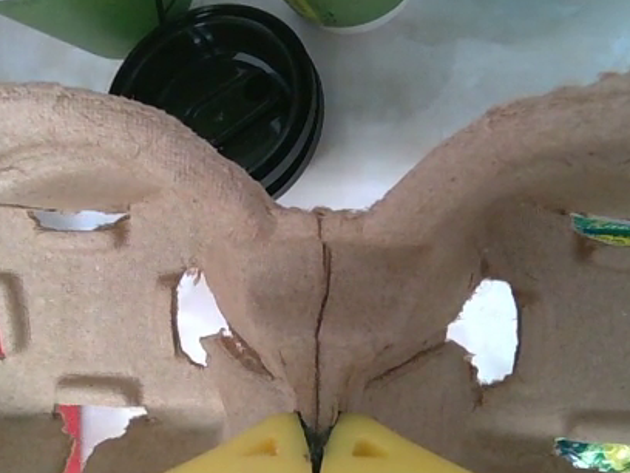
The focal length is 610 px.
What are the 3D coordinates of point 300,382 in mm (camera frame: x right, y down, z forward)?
(-2, 21, 89)

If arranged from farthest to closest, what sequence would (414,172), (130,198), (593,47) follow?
(593,47) → (130,198) → (414,172)

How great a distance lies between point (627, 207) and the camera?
9.3 cm

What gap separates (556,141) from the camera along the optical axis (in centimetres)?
7.4

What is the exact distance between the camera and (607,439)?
111 millimetres

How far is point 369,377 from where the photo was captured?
0.095 m

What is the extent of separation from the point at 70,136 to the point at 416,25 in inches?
8.38

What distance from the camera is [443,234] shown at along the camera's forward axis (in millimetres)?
85

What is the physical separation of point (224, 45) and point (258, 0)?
0.038 m

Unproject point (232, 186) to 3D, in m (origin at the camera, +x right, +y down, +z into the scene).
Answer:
(-0.011, -0.007, 0.083)

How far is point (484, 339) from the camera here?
24.8 cm

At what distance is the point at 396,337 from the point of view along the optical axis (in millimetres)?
91

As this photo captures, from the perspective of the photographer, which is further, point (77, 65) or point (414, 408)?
point (77, 65)

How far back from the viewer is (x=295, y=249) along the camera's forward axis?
0.281 ft

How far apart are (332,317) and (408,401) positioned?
0.087ft

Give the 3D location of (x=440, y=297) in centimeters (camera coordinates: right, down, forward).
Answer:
(2.0, 1.0, 9.8)

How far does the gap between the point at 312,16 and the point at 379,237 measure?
7.52 inches

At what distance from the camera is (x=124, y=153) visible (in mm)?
83

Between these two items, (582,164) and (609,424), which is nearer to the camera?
(582,164)

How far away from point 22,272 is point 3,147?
0.127ft

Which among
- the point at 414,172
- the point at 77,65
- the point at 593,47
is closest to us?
the point at 414,172

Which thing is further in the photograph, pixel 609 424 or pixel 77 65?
pixel 77 65

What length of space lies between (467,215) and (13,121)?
63 mm
